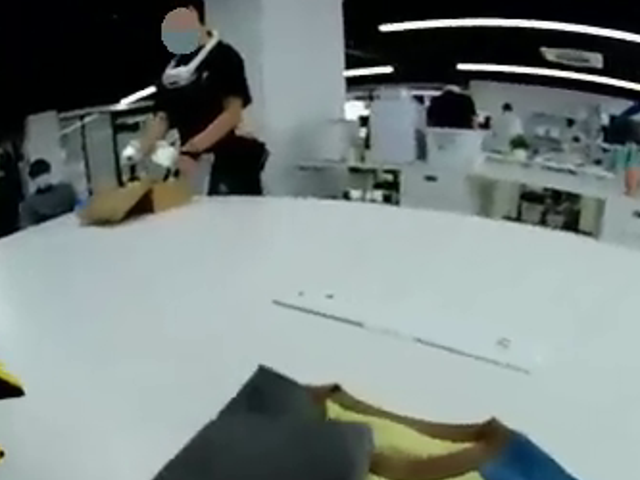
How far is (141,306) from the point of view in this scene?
478 millimetres

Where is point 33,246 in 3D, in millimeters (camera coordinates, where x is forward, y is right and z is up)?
(987, -829, 32)

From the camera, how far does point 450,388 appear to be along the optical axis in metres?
0.285

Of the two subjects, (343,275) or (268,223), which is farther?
(268,223)

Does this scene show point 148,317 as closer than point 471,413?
No

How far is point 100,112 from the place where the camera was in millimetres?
5191

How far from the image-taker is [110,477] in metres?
0.201

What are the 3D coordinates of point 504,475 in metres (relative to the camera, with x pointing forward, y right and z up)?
(0.188, 0.108, -0.129)

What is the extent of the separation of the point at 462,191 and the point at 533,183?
0.410 metres

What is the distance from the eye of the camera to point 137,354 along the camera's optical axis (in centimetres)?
35.8

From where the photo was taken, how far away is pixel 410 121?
7.590 feet

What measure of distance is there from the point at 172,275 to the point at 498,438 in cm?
50.5

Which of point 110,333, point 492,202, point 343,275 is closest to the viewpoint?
point 110,333

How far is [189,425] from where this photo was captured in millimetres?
254

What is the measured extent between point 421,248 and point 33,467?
0.599 metres

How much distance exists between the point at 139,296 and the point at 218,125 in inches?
41.97

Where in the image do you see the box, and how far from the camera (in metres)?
[137, 198], 1.150 metres

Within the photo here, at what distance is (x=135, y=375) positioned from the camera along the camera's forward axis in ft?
1.053
